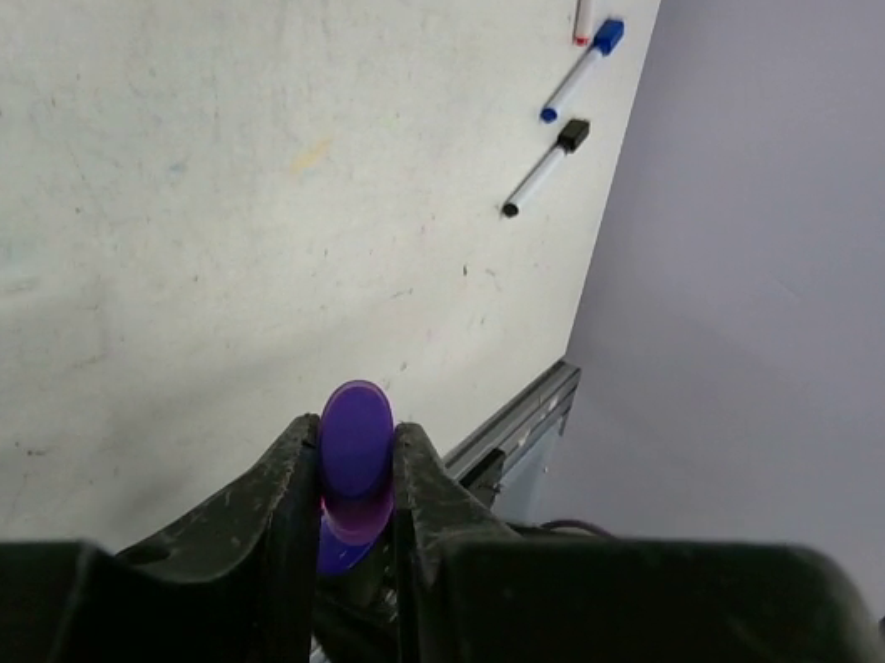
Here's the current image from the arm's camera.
depth to the purple cap at column 357, row 417 (centimetres)	13
